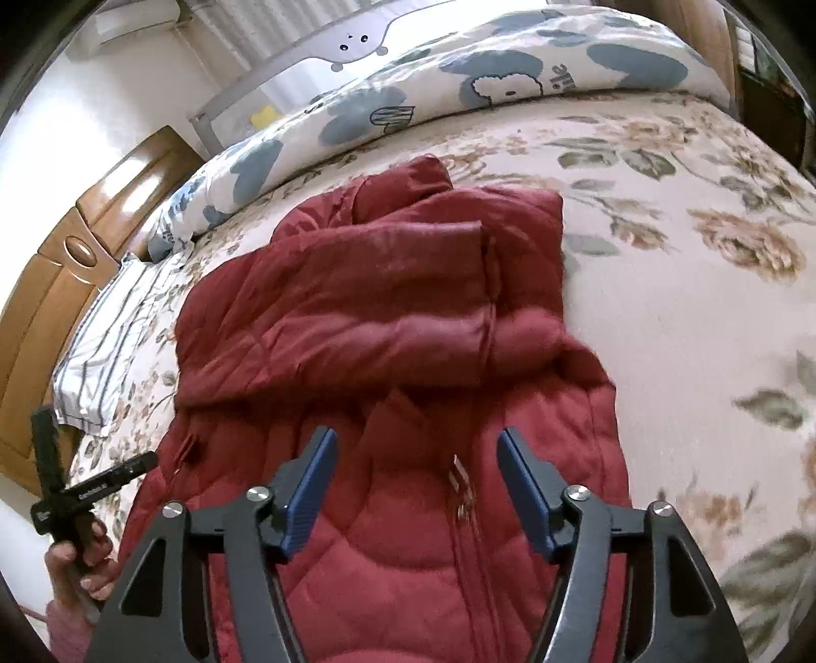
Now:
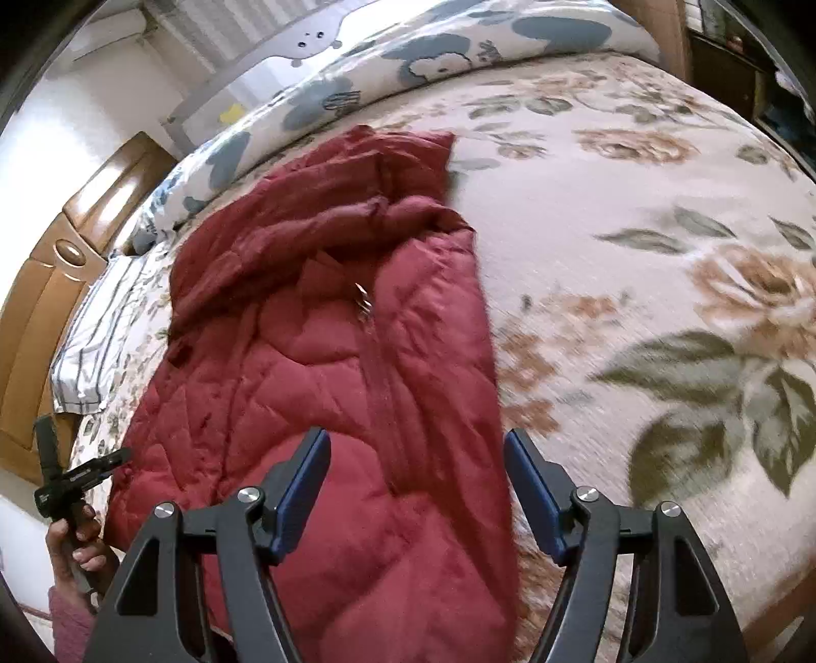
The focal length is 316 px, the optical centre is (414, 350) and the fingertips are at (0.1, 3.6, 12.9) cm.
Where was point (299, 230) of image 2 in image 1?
[361, 348]
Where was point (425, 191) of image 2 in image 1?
[544, 300]
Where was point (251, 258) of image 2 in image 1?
[284, 370]
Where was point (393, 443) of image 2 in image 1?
out of view
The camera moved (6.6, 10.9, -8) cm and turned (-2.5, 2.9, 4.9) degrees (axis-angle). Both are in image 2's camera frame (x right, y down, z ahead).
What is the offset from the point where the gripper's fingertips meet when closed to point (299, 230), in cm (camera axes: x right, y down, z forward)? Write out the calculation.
In image 1: (361, 348)
Lens distortion: too large to triangulate
Depth ~ 27.0 cm
Right of the camera ~ -10.9 cm
Down from the camera ~ -11.5 cm
From the fingertips = (right, down, depth) - fingertips = (-10.9, -11.5, 27.0) - (0.1, 3.6, 12.9) = (-11.0, -15.1, 14.1) cm
Is that point where the fingertips would close? no
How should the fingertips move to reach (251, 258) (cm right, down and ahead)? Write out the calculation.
In image 1: (284, 370)
Lens distortion: too large to triangulate
Depth ~ 28.5 cm
Right of the camera ~ -16.9 cm
Down from the camera ~ -9.6 cm
From the fingertips = (right, down, depth) - fingertips = (-16.9, -9.6, 28.5) - (0.1, 3.6, 12.9) = (-17.0, -13.2, 15.6) cm
Is that point where the fingertips would close? no
